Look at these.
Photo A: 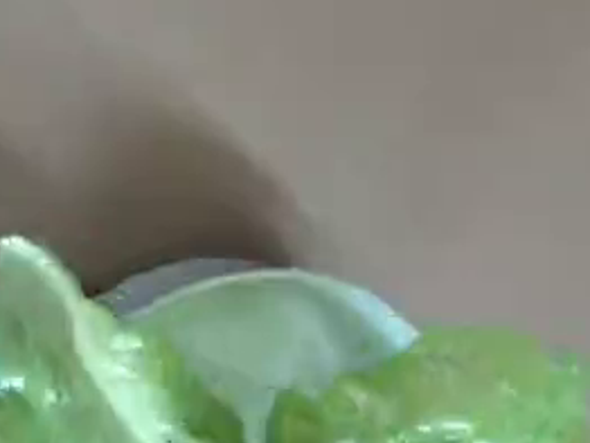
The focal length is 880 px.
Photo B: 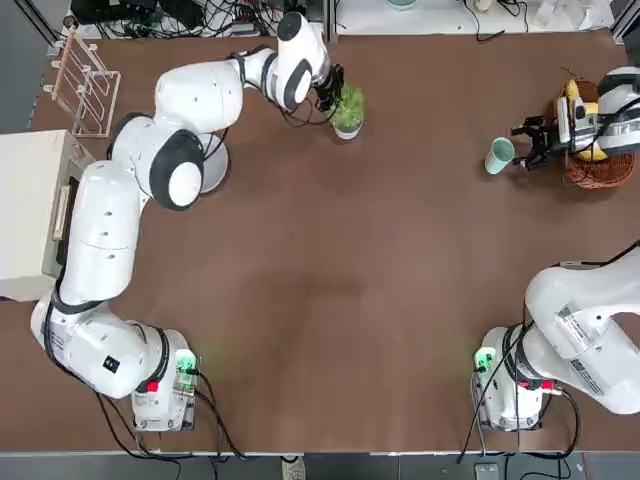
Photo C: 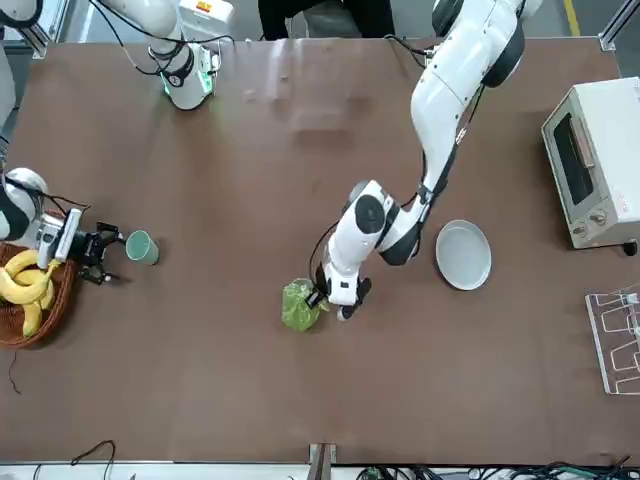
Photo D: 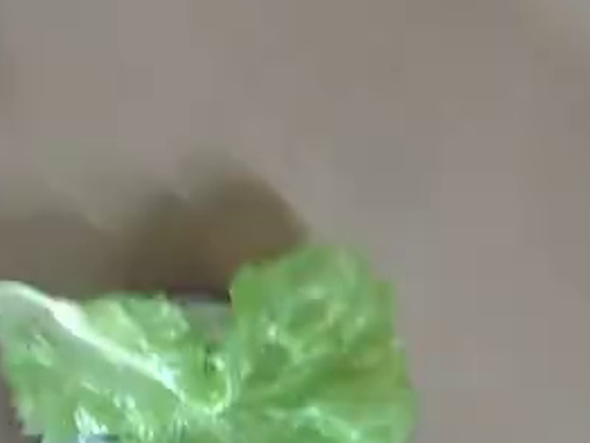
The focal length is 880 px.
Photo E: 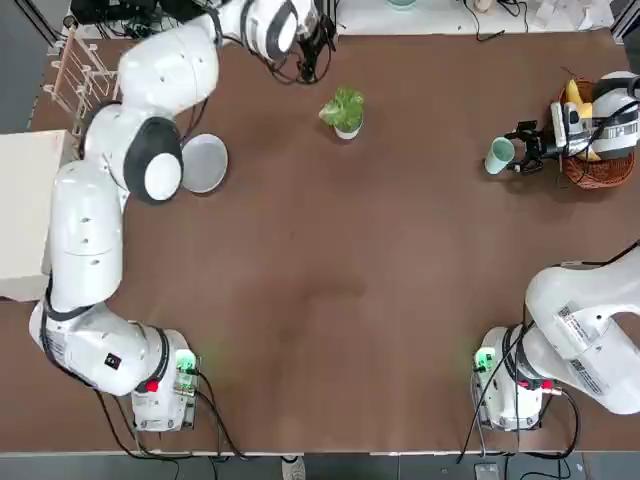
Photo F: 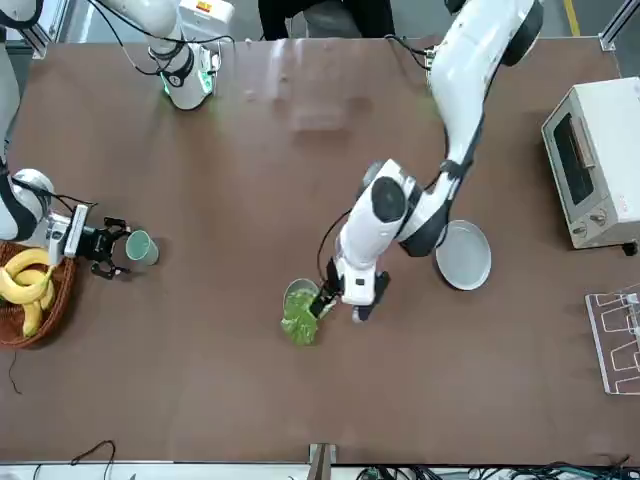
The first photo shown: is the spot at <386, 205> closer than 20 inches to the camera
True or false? true
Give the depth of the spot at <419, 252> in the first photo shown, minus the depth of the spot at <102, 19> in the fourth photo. -2.4 inches
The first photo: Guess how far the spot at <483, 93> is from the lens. 10.3 inches
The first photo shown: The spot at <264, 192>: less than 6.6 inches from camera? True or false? false
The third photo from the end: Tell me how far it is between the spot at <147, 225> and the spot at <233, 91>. 2.6 inches
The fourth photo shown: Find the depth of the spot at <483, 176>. 15.9 inches
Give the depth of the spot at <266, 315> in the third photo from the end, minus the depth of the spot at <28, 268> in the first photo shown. 5.9 inches
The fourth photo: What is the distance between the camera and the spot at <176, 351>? 12.1 inches
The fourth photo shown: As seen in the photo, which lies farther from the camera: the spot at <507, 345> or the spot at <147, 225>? the spot at <507, 345>
